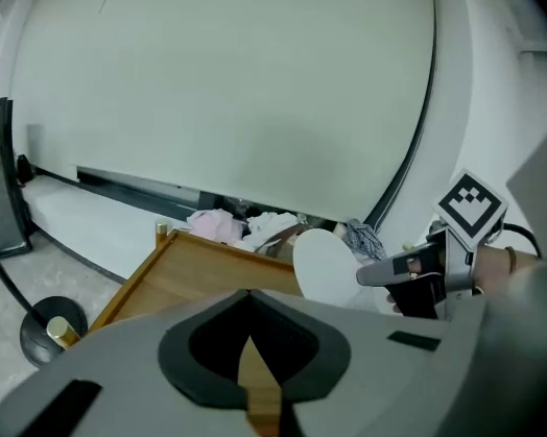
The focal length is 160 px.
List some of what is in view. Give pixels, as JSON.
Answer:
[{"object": "held slipper", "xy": [327, 268]}]

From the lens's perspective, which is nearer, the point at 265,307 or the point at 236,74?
the point at 265,307

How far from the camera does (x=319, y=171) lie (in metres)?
0.67

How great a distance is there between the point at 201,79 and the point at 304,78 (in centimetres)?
37.5

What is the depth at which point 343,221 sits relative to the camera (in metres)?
0.84

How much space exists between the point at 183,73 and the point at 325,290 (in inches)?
30.17

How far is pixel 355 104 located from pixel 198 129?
632 millimetres

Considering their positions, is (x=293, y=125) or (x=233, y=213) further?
(x=233, y=213)

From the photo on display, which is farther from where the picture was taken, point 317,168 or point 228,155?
point 317,168

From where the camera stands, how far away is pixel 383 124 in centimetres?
58.4

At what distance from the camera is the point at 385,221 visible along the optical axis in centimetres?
77.0

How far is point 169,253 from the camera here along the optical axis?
0.24 metres

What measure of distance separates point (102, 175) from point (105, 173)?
0.03 m

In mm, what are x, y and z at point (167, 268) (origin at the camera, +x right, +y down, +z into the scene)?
(-170, 85, 215)

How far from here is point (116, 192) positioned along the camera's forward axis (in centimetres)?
64.6

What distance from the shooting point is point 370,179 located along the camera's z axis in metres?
0.72

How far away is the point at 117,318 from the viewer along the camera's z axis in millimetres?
112

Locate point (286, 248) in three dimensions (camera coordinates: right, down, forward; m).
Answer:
(0.050, 0.113, 0.585)
